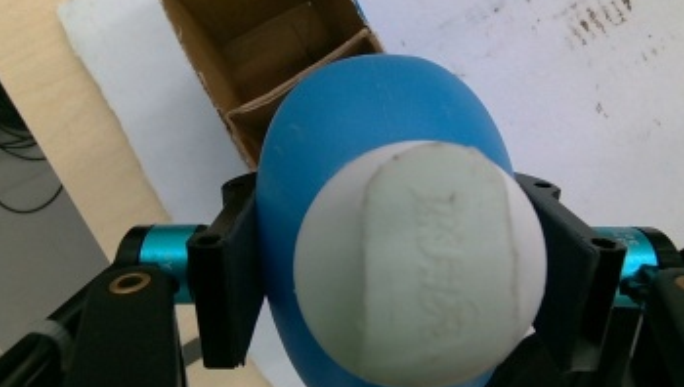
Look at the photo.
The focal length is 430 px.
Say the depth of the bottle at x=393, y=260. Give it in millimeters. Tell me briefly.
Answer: The bottle at x=393, y=260 sits 60 mm from the camera.
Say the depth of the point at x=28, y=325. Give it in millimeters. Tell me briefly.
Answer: The point at x=28, y=325 sits 1126 mm from the camera.
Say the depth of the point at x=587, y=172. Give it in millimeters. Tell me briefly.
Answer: The point at x=587, y=172 sits 409 mm from the camera.
